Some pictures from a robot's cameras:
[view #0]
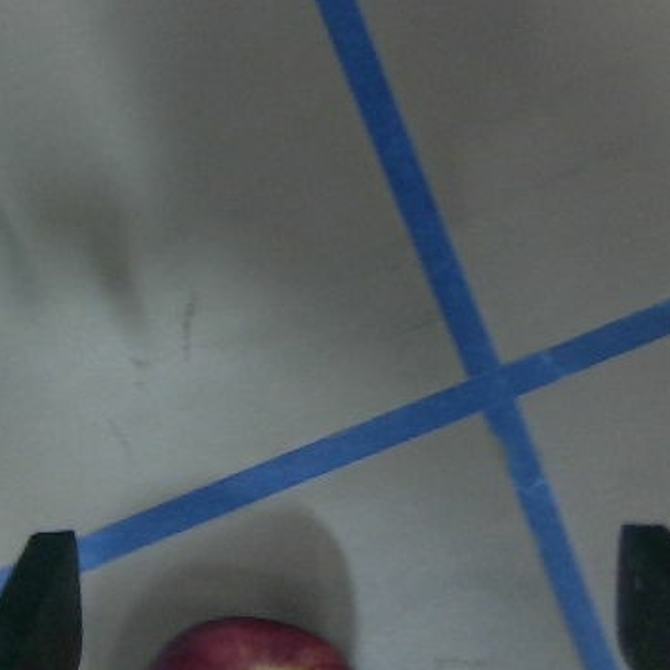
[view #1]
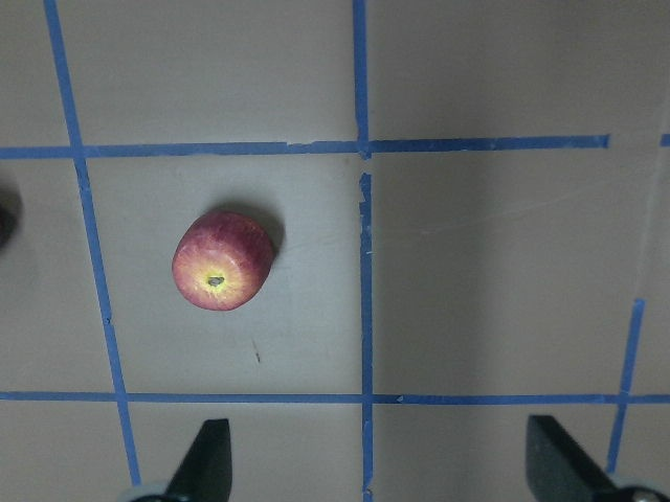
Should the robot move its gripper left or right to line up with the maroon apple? left
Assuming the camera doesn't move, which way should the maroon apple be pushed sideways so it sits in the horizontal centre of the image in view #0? right
